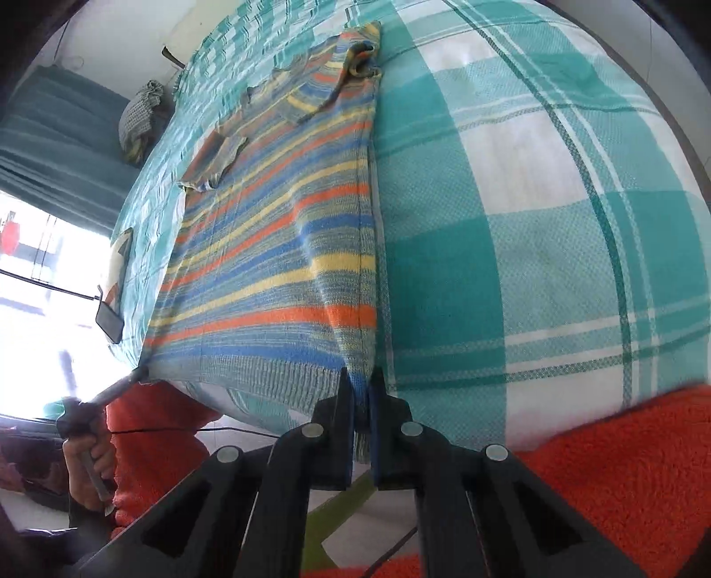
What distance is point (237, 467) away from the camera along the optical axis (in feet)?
0.203

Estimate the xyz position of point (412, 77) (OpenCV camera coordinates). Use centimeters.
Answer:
(5.4, -23.1, 20.3)

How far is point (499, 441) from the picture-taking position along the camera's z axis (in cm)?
13.9

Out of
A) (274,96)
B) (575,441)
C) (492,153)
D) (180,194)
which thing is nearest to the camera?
(575,441)

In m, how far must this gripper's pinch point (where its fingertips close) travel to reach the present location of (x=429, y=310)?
0.065

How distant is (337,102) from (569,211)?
259 mm

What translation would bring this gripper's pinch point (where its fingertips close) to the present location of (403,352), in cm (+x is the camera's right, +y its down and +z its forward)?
(2.7, -0.6, 4.1)

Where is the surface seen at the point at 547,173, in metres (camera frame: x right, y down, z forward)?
(0.123, -0.086, 0.133)

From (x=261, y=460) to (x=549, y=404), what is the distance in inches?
5.91

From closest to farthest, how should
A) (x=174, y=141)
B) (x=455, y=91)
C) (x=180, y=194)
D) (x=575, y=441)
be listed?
(x=575, y=441)
(x=455, y=91)
(x=180, y=194)
(x=174, y=141)

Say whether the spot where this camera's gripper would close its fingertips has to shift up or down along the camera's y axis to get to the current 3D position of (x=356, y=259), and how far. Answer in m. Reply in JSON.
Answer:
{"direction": "up", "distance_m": 0.064}

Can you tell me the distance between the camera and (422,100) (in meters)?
0.192

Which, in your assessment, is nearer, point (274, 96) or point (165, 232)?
point (274, 96)

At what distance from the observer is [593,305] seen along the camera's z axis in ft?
0.371

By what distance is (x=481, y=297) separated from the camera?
0.150m

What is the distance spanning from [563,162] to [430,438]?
186mm

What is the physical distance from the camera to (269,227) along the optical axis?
0.249 meters

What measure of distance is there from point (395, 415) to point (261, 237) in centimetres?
22.4

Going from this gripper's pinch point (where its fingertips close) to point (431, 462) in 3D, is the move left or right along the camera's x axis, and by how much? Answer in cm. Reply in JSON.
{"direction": "right", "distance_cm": 1.9}

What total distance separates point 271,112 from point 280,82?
0.264 feet

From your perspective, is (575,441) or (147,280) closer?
(575,441)

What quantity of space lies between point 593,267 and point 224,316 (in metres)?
0.316

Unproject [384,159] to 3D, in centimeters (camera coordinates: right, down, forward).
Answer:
(2.0, -11.8, 20.0)

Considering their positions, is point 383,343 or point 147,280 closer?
point 383,343

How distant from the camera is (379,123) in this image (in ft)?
0.691

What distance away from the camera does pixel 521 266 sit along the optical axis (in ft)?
0.457

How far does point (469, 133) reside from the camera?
6.50 inches
